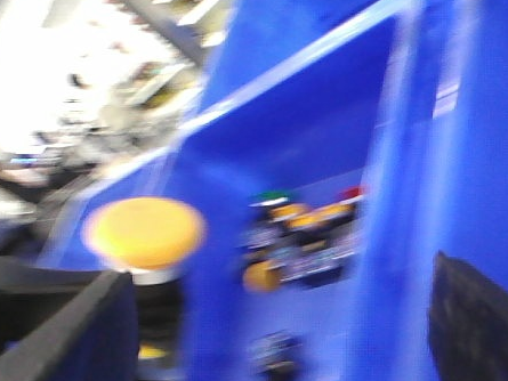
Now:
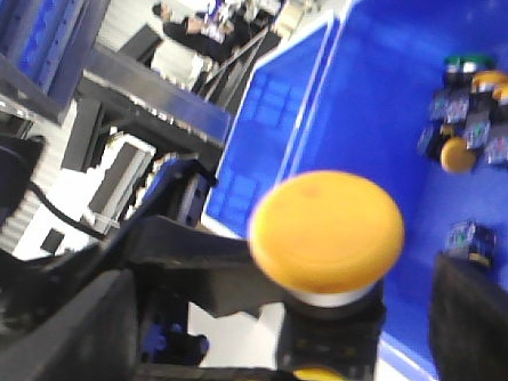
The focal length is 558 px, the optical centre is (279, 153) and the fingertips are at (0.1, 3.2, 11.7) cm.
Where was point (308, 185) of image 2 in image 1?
[135, 204]
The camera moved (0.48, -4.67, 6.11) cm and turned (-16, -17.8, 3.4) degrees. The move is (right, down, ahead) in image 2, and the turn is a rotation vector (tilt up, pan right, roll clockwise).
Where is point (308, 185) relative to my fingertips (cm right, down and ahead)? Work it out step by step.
Match in image 1: (135, 204)
Lens distortion: small
Corrected for the turn = (135, 204) rotated by (16, 17.8, -3.4) degrees = (310, 50)
Shift in y = 50 - 185 = -135 px
Pixels from centre = 50 - 153 = -103 px
Depth = (focal length · move down - pixels from centre · move ahead) / shift = (558 · (-4.67) - (-103) · 6.11) / (-135) = (-2605.86 - (-629.33)) / (-135) = -1976.53 / (-135) = 14.6 cm
Right of the camera = (x - centre x) · depth / focal length = (308 - 279) · 14.6 / 558 = 0.8 cm
Down from the camera = (y - centre y) · depth / focal length = (185 - 153) · 14.6 / 558 = 0.8 cm
Offset = (right, down, depth) - fingertips = (0.8, 0.8, 14.6) - (0.1, 3.2, 11.7) = (0.7, -2.4, 2.9) cm
Between the fingers? no
